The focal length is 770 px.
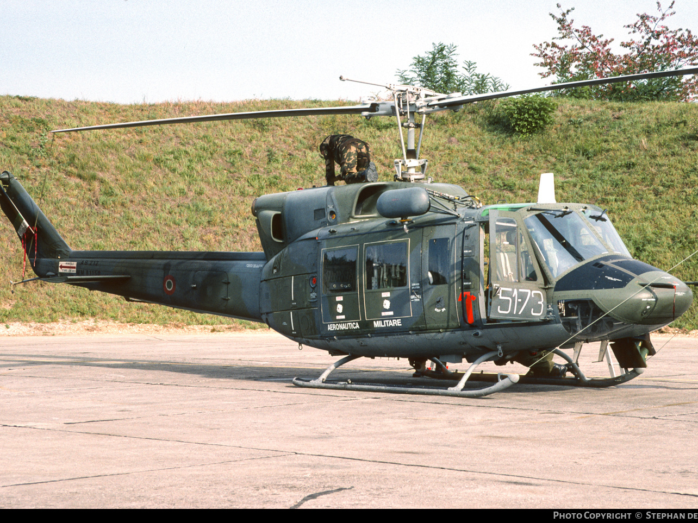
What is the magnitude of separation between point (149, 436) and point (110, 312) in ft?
80.6

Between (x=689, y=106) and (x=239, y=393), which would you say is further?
(x=689, y=106)

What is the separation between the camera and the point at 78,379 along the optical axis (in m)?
12.7

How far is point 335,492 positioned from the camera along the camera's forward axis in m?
4.89

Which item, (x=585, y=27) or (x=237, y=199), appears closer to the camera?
(x=237, y=199)

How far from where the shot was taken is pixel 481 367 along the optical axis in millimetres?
15329

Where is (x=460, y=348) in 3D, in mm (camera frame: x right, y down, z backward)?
(1488, 1167, -10248)

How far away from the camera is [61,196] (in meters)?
36.3

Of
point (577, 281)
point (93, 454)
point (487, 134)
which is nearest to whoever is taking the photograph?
point (93, 454)

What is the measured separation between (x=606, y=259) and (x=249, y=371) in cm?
732

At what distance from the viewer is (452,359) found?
10.5 meters

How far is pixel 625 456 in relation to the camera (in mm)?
6122

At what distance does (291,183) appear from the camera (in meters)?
39.0

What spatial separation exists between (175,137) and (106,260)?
2867cm

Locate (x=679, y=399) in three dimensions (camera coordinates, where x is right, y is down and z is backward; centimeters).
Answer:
(417, 174, -979)

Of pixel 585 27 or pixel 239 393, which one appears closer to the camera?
pixel 239 393

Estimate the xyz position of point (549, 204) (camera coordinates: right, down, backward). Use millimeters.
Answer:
(2585, -737, -9958)

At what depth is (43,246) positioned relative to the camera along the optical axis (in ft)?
52.4

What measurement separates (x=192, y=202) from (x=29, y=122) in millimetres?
11112

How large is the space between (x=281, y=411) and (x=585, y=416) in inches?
133

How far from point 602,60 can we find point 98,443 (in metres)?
49.7

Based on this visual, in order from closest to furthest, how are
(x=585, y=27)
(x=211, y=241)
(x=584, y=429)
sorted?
(x=584, y=429), (x=211, y=241), (x=585, y=27)

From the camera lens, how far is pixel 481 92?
46.6m
